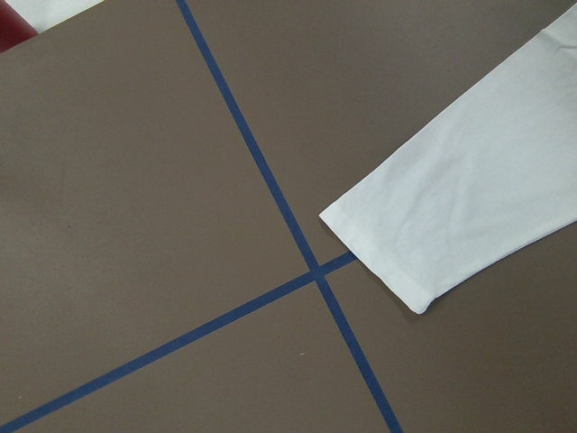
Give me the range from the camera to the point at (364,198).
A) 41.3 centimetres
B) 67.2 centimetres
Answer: A
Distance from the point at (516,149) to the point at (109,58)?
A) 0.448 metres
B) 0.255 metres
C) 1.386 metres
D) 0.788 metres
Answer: A
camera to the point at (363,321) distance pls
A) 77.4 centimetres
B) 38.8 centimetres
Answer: B
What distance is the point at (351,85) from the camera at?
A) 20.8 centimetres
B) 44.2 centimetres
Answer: B
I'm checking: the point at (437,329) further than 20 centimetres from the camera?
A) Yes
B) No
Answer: A
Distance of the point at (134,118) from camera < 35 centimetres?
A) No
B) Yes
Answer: A
